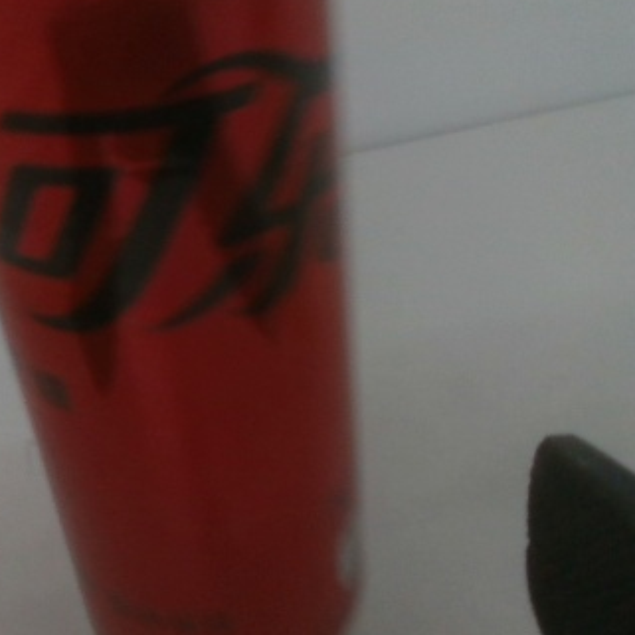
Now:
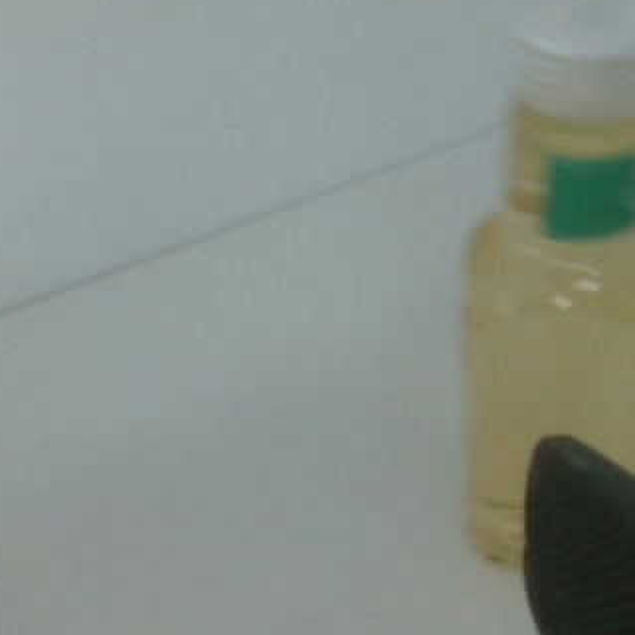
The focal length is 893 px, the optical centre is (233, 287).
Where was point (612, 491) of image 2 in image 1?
on the gripper
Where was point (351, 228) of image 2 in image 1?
[552, 159]
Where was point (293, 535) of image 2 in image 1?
out of view
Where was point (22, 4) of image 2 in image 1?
out of view
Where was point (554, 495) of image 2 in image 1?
on the gripper
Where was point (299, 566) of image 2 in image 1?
out of view
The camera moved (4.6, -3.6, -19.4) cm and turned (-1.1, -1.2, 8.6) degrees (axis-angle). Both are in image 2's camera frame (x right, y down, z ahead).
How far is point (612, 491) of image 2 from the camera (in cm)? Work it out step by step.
Match in image 1: it moves with the camera, so can't triangulate
Depth: about 9.8 cm
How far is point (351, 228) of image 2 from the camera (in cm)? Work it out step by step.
Match in image 1: (552, 159)
Lens distortion: small
With the camera's turn undone = (552, 159) rotated by (1.1, 1.2, -8.6) degrees = (550, 92)
Parallax in x = 550 - 351 = 199 px
Pixels from centre = 550 - 233 = 317 px
Depth = (focal length * move right - pixels from centre * move ahead) / parallax = (893 * 4.6 - 317 * (-19.4)) / 199 = (4107.8 - (-6149.8)) / 199 = 10257.6 / 199 = 51.5 cm
